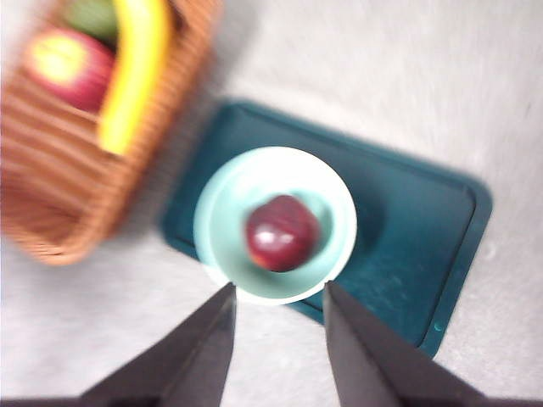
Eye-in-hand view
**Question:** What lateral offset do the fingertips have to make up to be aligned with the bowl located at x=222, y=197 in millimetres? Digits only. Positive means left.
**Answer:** +47

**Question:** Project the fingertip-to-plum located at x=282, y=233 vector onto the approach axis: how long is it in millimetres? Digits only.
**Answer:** 153

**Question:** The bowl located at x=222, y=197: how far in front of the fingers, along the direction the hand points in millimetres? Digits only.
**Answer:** 193

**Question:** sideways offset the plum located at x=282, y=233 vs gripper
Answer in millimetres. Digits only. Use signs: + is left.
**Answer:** -2

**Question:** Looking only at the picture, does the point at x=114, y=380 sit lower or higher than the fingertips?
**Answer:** lower

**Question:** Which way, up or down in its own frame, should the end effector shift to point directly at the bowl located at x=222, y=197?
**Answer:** down

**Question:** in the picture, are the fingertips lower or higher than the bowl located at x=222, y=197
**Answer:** lower

